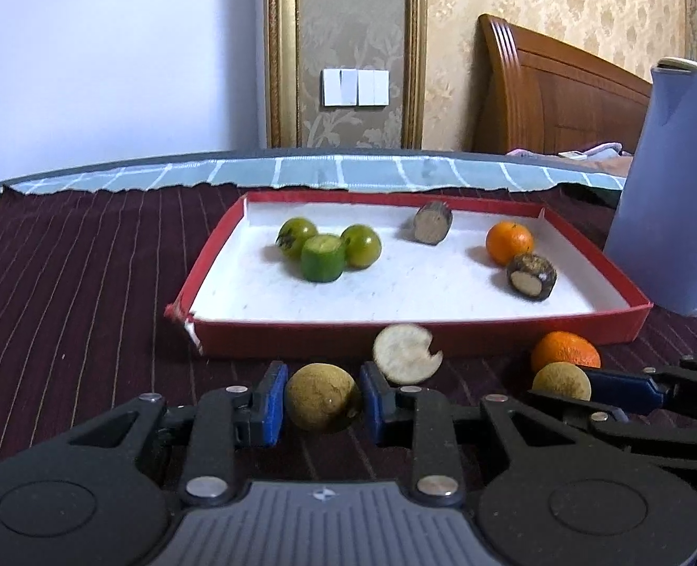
> Find the red tray and give the pixel.
(485,339)
> Is there a brown stub in view?
Yes.
> I'm trying to tell which is farther from the camera, point (183,226) or the mottled dark stub at (531,276).
Point (183,226).
